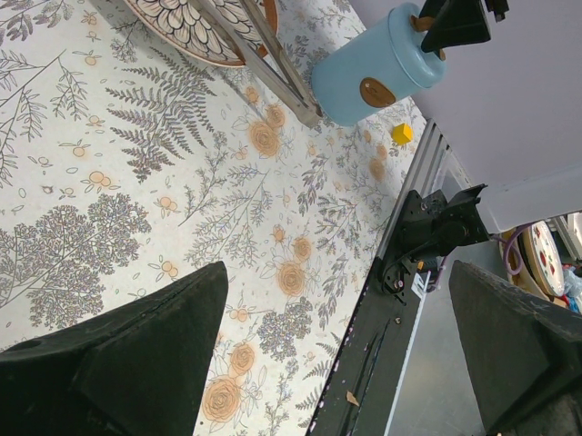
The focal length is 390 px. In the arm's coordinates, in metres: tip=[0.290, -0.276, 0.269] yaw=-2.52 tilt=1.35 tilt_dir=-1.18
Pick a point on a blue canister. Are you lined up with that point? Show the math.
Blue canister: at (371, 67)
Going straight down, the gripper lands at: (116, 324)
Error right in the picture: about 0.200 m
Error up in the picture: about 0.330 m
Picture right, in the arm's axes = (cos(yaw), sin(yaw)) = (cos(-2.52), sin(-2.52)) = (-0.813, -0.582)
Picture up, in the arm's axes = (-sin(yaw), cos(yaw)) = (0.582, -0.813)
Move = error right * picture right + error up * picture up = 0.200 * (-0.813, -0.582) + 0.330 * (0.582, -0.813) = (0.029, -0.385) m
New position = tip + move = (0.290, -0.276) + (0.029, -0.385) = (0.319, -0.661) m
Distance to move = sqrt(0.029^2 + (-0.385)^2) = 0.386 m
Lined up (within 0.02 m)? 0.386 >= 0.02, so no
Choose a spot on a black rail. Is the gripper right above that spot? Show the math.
Black rail: at (369, 365)
Going straight down, the gripper lands at: (116, 324)
Error right in the picture: about 0.319 m
Error up in the picture: about -0.024 m
Picture right, in the arm's axes = (cos(yaw), sin(yaw)) = (cos(-2.52), sin(-2.52)) = (-0.813, -0.582)
Picture up, in the arm's axes = (-sin(yaw), cos(yaw)) = (0.582, -0.813)
Move = error right * picture right + error up * picture up = 0.319 * (-0.813, -0.582) + (-0.024) * (0.582, -0.813) = (-0.273, -0.166) m
New position = tip + move = (0.290, -0.276) + (-0.273, -0.166) = (0.017, -0.442) m
Distance to move = sqrt((-0.273)^2 + (-0.166)^2) = 0.320 m
Lined up (within 0.02 m)? 0.320 >= 0.02, so no
